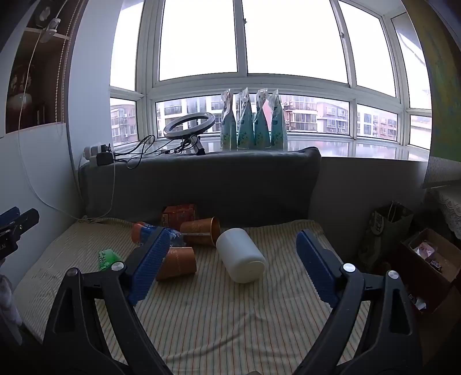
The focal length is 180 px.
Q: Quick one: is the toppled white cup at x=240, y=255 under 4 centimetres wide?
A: no
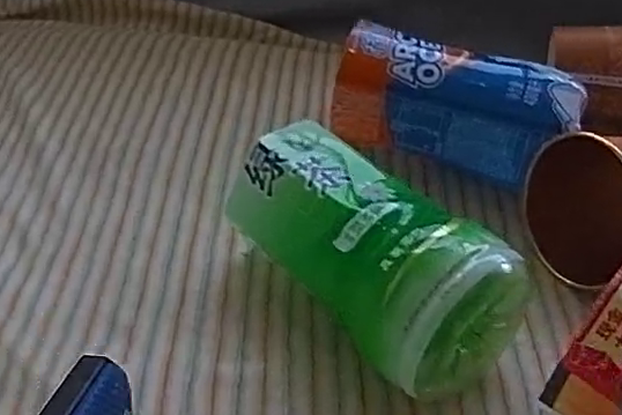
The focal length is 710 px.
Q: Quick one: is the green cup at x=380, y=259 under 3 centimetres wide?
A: no
